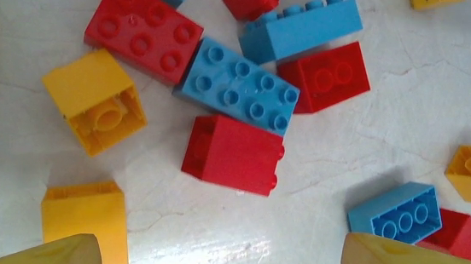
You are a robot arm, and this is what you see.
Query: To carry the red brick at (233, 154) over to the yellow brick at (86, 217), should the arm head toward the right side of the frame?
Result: no
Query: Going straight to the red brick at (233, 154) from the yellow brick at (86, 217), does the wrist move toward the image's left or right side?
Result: right
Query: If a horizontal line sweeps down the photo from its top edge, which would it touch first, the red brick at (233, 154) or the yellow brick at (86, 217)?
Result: the red brick
